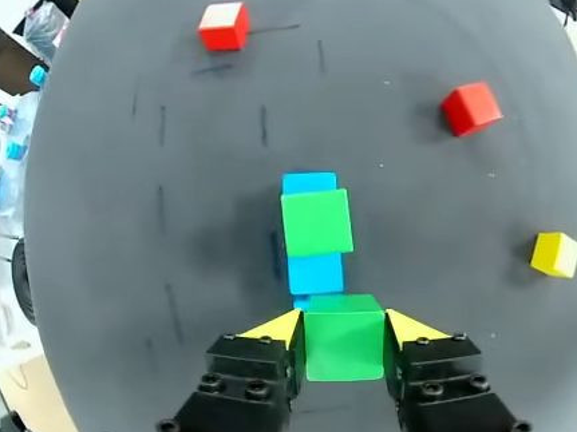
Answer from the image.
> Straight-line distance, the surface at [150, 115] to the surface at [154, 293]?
13.9 cm.
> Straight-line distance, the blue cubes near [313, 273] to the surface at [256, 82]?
14.5 cm.
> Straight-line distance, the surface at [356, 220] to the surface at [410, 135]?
7.4 cm.
